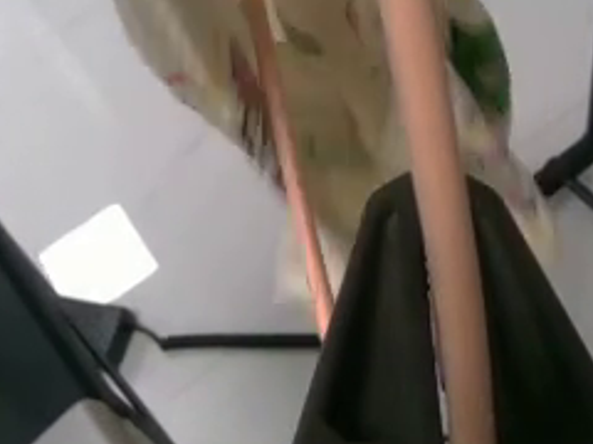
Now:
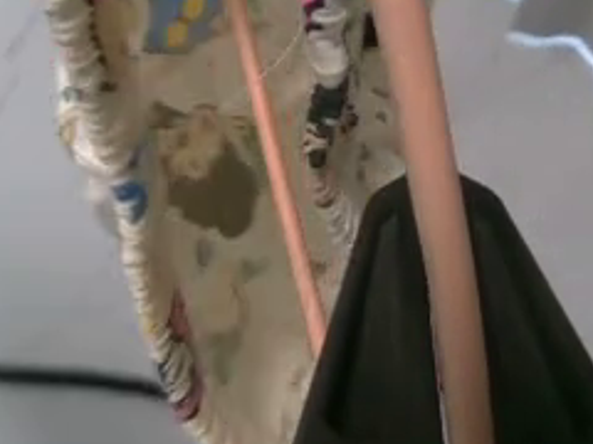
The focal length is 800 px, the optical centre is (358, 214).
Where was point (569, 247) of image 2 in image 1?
out of view
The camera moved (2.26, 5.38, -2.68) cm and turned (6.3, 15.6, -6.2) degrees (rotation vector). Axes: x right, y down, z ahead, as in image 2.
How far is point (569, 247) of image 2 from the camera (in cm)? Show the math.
In image 1: out of view, so can't triangulate
Depth ≈ 135.8 cm
